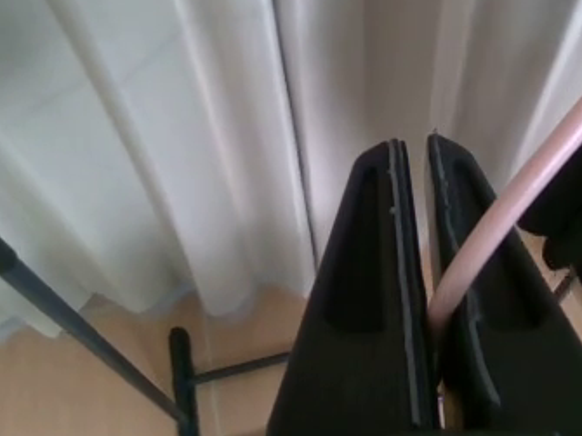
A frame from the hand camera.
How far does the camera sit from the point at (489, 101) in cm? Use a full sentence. The camera sees the point at (489, 101) at a depth of 102.0 centimeters.
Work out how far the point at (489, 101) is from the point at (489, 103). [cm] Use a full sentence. The actual distance between the point at (489, 101) and the point at (489, 103) is close to 0.5 centimeters.
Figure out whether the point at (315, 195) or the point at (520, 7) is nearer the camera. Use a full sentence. When the point at (520, 7) and the point at (315, 195) are compared by distance to the camera, the closer is the point at (520, 7).
